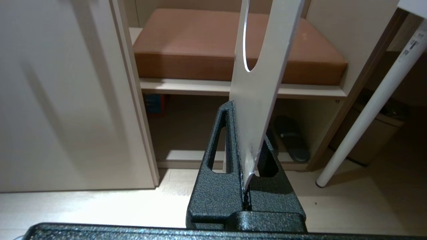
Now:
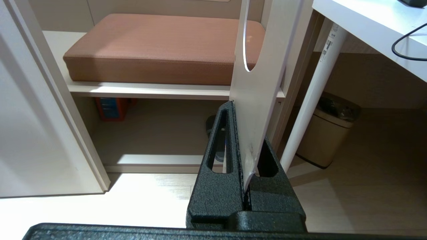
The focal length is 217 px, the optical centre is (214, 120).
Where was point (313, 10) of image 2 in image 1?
[396, 9]
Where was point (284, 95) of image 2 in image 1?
[345, 94]
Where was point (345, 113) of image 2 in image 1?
[397, 111]
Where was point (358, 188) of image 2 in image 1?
[401, 186]
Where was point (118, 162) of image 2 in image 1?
[167, 158]
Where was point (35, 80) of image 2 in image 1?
[118, 78]
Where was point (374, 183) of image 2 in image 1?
[417, 181]
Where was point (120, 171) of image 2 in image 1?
[167, 166]
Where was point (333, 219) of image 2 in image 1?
[381, 217]
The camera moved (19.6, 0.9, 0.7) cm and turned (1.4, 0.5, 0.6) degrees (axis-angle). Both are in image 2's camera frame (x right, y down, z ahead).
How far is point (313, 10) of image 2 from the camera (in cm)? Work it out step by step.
Match in image 1: (396, 9)
Lens distortion: small
Corrected for the turn = (396, 9) rotated by (-1.4, -0.5, -0.6) degrees = (390, 15)
Shift in x = 390 - 313 = 77 px
Pixels from centre = 390 - 214 = 176 px
Depth = (focal length * move right - pixels from centre * move ahead) / shift = (217 * 19.6 - 176 * 0.7) / 77 = (4253.2 - 123.2) / 77 = 4130 / 77 = 53.6 cm
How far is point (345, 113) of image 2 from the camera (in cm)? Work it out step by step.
Match in image 1: (397, 111)
Lens distortion: small
Corrected for the turn = (397, 111) rotated by (-1.4, -0.5, -0.6) degrees = (394, 114)
Shift in x = 394 - 345 = 49 px
Pixels from centre = 394 - 214 = 180 px
Depth = (focal length * move right - pixels from centre * move ahead) / shift = (217 * 19.6 - 180 * 0.7) / 49 = (4253.2 - 126) / 49 = 4127.2 / 49 = 84.2 cm
